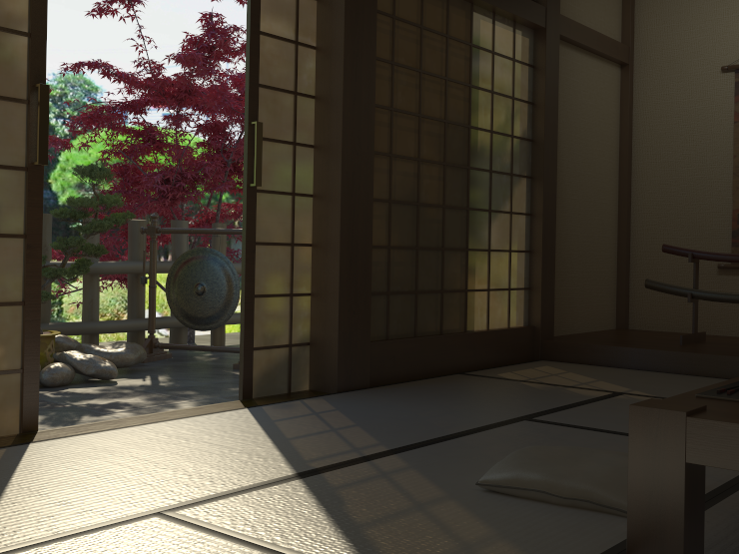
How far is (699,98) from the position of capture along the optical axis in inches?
262

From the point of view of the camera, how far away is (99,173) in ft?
17.9

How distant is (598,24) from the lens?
6.66m

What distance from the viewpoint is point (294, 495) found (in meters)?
2.49

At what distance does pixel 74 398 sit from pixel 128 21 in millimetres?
6820

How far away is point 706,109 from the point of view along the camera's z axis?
6.64m

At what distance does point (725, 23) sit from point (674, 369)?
2.82 meters

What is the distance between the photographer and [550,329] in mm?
6045

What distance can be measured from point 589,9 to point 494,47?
139cm

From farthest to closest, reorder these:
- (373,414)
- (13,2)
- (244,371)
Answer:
(244,371) → (373,414) → (13,2)

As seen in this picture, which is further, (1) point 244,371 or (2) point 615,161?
(2) point 615,161

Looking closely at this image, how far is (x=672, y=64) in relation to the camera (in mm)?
6795

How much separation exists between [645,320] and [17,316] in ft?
16.6

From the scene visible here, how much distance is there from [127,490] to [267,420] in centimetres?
111

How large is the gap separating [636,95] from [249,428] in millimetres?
4839

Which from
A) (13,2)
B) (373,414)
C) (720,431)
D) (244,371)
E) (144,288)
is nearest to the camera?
(720,431)

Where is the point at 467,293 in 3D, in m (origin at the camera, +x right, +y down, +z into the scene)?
(0.60, 0.10, 5.41)

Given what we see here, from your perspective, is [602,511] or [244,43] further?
[244,43]

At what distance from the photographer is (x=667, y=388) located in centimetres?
471

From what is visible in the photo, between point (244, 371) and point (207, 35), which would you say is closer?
point (244, 371)

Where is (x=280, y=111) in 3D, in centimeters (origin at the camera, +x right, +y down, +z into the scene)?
(-43, -81, 428)

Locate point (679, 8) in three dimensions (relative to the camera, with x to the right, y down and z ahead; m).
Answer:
(2.38, -2.06, 6.75)

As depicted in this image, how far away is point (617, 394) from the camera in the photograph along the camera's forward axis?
447cm
